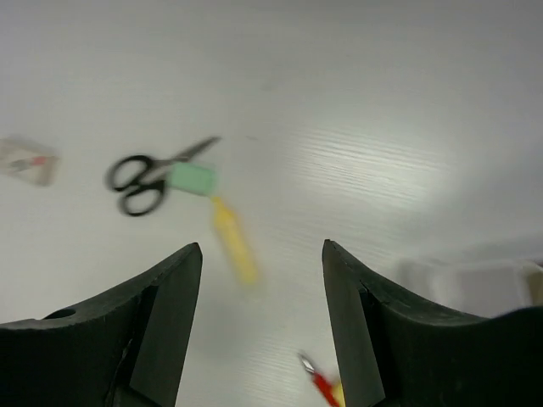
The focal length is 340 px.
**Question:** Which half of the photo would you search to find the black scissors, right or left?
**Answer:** Left

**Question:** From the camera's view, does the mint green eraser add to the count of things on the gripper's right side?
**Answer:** No

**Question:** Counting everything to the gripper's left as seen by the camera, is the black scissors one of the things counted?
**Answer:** Yes

